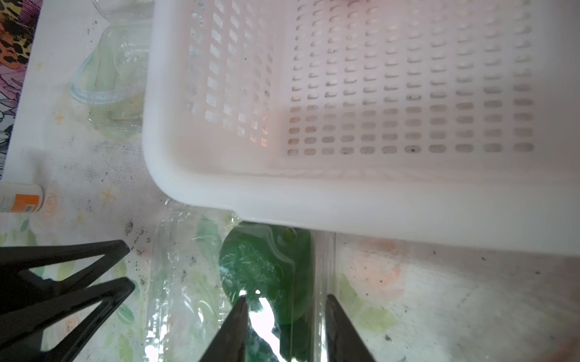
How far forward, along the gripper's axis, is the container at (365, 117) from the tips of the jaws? I'd say 114 mm.
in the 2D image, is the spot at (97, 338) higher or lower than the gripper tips The spot at (97, 338) is lower in the 2D image.
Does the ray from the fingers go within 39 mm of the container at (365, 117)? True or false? false
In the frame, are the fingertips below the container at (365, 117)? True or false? True.
